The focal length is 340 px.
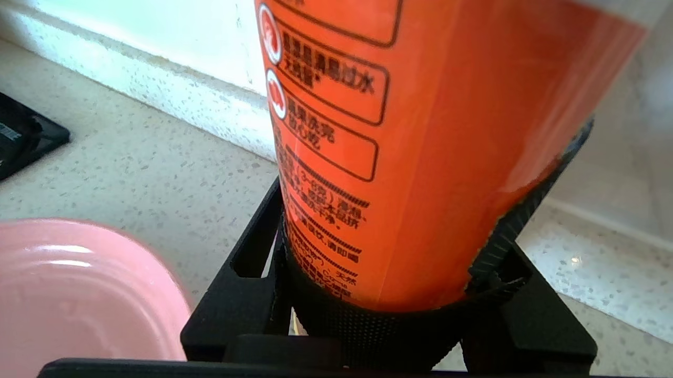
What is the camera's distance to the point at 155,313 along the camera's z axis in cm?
16.3

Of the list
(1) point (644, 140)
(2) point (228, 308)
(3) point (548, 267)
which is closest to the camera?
(2) point (228, 308)

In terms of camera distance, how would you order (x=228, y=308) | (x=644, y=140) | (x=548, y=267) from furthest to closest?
(x=548, y=267) → (x=644, y=140) → (x=228, y=308)

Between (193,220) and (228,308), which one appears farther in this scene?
(193,220)

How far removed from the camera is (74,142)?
25.2 cm

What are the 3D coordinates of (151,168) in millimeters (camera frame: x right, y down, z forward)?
(-129, -18, 235)

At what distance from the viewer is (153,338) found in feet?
0.519

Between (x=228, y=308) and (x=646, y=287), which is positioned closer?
(x=228, y=308)

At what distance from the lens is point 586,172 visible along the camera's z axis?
16.5cm

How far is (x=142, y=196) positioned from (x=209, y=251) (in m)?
0.068

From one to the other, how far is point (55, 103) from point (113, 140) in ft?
0.283

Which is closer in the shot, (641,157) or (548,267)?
(641,157)

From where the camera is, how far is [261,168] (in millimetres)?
238

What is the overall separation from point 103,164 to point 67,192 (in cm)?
3.0

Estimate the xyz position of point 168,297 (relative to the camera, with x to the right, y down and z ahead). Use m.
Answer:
(-0.080, 0.049, 0.162)

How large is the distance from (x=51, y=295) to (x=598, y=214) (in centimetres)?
27.3

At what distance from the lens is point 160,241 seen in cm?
19.1

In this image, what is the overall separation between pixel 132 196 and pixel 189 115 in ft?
0.267

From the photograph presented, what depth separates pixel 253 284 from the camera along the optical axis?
3.08 inches

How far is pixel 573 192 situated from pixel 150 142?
0.901 feet

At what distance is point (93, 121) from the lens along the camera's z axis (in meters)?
0.273

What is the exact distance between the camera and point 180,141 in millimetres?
257

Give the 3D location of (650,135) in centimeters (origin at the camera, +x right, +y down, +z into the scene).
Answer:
(12.9, -2.4, 14.2)
